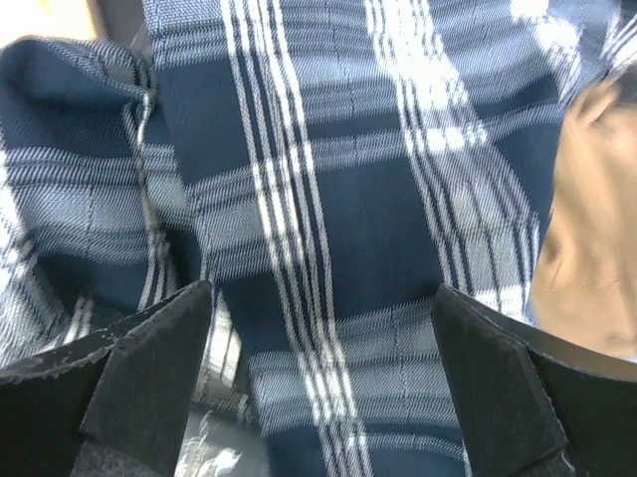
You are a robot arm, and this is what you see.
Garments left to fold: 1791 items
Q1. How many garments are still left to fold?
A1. There are 1791 items left to fold.

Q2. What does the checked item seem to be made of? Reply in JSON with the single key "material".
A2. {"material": "woven fabric"}

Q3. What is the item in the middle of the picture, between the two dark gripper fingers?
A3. Dark blue and white plaid cloth

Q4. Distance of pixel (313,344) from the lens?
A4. ~0.160 meters

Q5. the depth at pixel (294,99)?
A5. ~0.144 meters

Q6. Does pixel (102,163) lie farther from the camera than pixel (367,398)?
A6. nope

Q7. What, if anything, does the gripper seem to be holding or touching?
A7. Possibly the cloth; contact isn't clear

